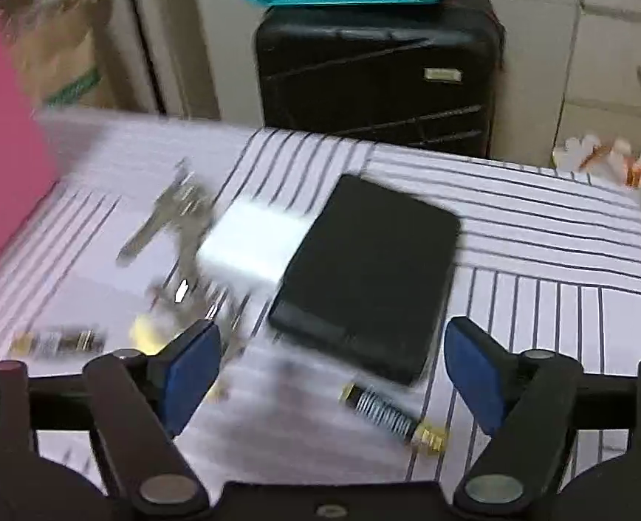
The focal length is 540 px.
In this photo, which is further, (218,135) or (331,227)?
(218,135)

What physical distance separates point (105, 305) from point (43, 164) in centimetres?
11.1

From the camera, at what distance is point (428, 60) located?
2.329 ft

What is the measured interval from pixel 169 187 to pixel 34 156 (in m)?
0.084

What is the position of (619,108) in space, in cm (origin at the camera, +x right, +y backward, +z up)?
(56.3, -89.6, 27.4)

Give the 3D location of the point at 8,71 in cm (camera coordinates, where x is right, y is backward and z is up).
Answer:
(-16.5, -24.4, 9.5)

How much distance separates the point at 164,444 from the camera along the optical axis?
0.069 metres

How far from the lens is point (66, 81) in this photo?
1061 mm

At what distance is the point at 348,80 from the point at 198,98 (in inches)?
23.14

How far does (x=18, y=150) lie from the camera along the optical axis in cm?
26.7

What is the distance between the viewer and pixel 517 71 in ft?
2.989

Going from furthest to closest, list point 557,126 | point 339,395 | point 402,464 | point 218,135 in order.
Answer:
point 557,126
point 218,135
point 339,395
point 402,464

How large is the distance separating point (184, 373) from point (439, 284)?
0.438 feet

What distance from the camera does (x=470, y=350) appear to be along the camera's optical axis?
0.114 meters

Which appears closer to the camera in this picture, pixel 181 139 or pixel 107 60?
pixel 181 139

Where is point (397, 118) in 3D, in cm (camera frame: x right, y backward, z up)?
(11.4, -78.9, 20.9)

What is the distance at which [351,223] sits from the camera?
230 mm

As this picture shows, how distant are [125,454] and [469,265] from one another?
0.205 metres

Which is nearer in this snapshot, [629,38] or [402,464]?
[402,464]

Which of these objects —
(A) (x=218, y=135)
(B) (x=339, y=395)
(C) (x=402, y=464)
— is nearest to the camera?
(C) (x=402, y=464)

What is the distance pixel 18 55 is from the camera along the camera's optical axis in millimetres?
957

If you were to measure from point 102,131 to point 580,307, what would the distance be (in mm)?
303

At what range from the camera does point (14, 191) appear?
27.2 cm
